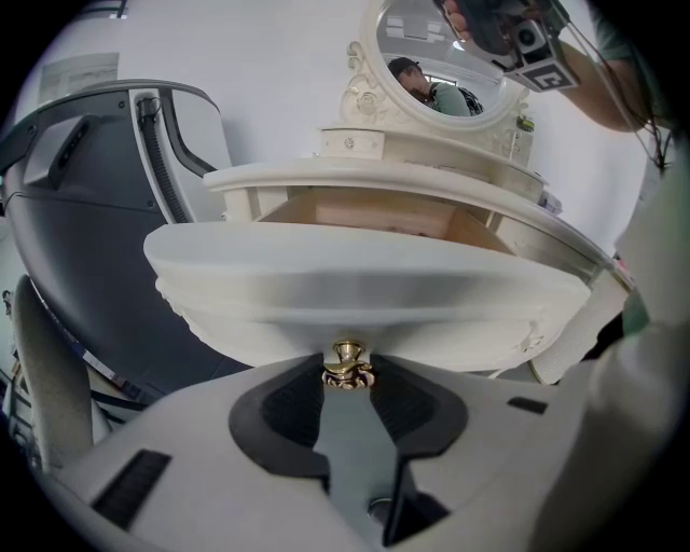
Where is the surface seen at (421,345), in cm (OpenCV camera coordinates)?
(5.0, 4.5, 9.6)

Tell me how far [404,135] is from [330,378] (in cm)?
52.5

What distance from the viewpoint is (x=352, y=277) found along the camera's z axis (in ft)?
0.233

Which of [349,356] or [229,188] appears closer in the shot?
[349,356]

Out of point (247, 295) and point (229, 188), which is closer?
point (247, 295)

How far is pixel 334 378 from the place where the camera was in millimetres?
85

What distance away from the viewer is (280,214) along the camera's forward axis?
0.177 meters

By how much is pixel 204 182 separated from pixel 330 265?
0.304m

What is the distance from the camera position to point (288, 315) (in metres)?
0.084

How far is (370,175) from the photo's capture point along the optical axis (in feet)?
0.553

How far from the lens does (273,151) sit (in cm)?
50.9

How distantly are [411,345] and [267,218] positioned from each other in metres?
0.174

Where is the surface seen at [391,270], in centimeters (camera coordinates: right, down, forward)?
(2.1, -0.3, 6.9)

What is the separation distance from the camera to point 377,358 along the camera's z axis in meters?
0.091

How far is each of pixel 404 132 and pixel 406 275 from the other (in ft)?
1.535

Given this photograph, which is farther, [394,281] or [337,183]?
[337,183]

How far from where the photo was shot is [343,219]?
0.960ft
